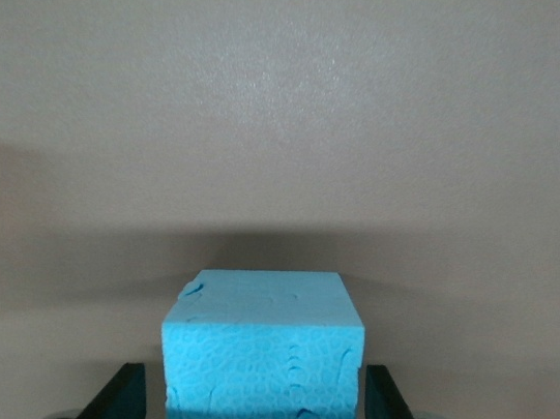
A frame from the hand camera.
**What's the depth of the blue block in this frame?
1: 11.3 cm 2: 24.6 cm**
1: 11.3 cm

**In the wrist cam, what up/down offset separates the end effector's pointing axis from the blue block?
1: down 3.2 cm 2: up 3.2 cm**
2: up 3.2 cm

**Where does the blue block sit laterally compared with the fingertips?**
Right 0.5 cm

